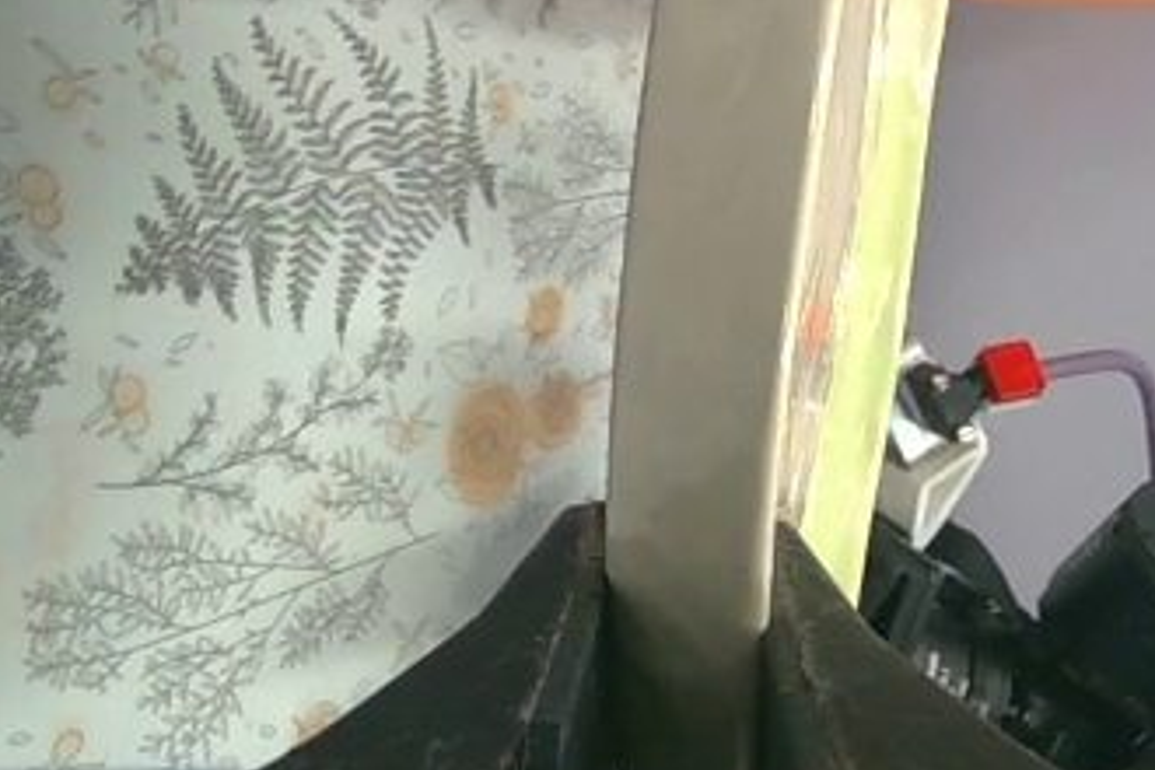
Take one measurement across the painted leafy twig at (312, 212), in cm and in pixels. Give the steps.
Actual span ≈ 9.3 cm
Opposite edges: (294, 323), (344, 23)
Span in the image = sqrt((344 - 294)^2 + (323 - 23)^2) = 304 px
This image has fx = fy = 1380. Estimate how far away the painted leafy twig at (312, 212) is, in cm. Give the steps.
Depth = focal length * actual span / span in the image = 1380 * 9.3 / 304 = 42.2 cm
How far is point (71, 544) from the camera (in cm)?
35.4
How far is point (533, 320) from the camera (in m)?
0.51
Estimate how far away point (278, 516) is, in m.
0.41
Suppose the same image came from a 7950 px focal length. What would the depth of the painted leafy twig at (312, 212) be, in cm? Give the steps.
Depth = focal length * actual span / span in the image = 7950 * 9.3 / 304 = 243.2 cm
